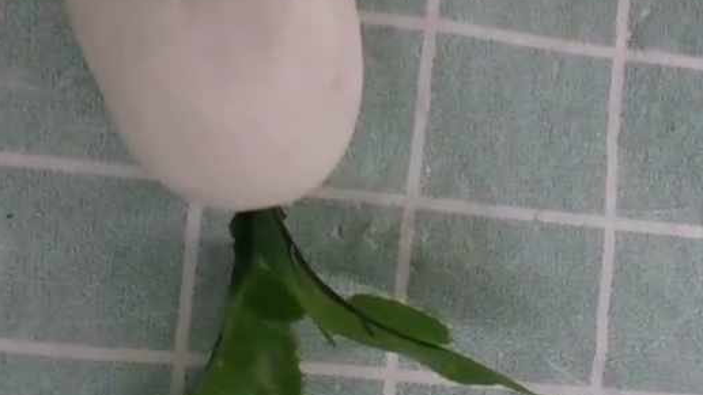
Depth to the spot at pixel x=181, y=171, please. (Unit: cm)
23.5
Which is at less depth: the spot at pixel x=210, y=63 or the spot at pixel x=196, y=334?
spot at pixel x=210, y=63
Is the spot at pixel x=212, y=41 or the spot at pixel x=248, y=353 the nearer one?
spot at pixel x=212, y=41
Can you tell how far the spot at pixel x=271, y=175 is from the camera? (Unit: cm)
23.7
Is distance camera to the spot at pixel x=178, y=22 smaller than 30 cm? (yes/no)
yes
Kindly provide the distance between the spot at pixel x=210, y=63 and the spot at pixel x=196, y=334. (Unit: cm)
7.2
